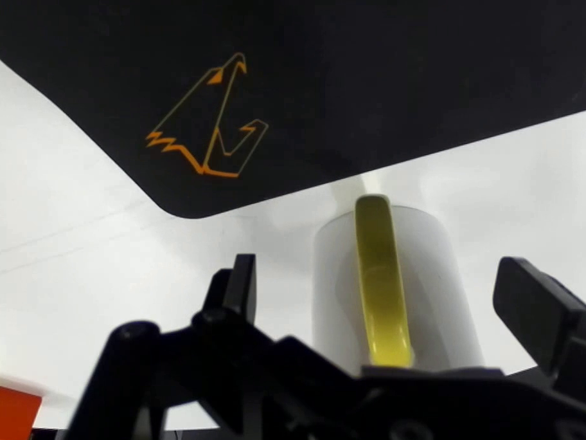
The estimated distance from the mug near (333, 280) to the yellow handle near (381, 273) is 1.9 inches.
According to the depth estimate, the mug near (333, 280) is 8.5 inches from the camera.
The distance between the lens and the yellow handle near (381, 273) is 6.8 inches.
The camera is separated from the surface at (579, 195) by 9.0 inches.
